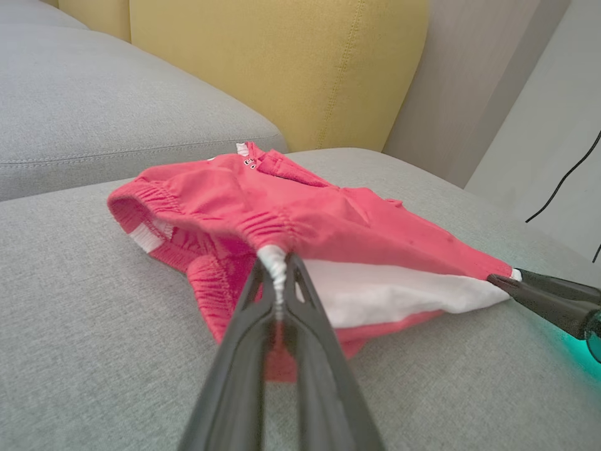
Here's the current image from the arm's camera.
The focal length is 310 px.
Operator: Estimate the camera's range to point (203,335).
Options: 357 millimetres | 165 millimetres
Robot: 165 millimetres
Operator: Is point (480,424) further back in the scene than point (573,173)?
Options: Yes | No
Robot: No
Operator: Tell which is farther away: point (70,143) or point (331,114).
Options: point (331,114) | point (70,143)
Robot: point (331,114)
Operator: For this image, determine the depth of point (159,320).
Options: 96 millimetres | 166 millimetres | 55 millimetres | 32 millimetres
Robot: 166 millimetres
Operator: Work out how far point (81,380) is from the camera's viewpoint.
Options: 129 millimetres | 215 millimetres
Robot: 129 millimetres
